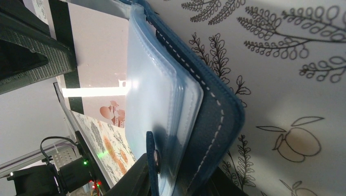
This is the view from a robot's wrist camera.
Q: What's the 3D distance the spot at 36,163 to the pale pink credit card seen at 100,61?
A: 78.0 centimeters
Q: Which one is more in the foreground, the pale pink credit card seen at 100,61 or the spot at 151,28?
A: the spot at 151,28
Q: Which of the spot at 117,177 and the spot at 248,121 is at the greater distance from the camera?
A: the spot at 117,177
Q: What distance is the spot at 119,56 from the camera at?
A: 10.2 centimeters
